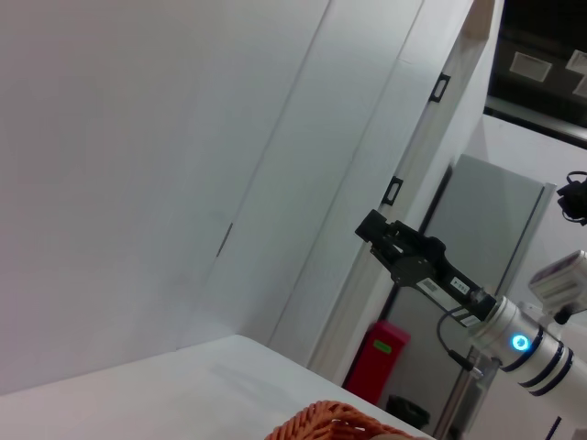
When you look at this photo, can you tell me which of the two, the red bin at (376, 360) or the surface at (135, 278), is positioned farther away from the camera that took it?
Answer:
The red bin at (376, 360)
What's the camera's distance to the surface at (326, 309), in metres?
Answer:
About 1.162 metres
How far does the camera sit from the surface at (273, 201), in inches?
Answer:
About 27.4 inches
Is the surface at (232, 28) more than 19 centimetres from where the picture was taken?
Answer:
Yes
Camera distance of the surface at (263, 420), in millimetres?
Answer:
About 556 millimetres
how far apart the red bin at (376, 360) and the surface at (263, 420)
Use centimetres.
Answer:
About 116.3 centimetres
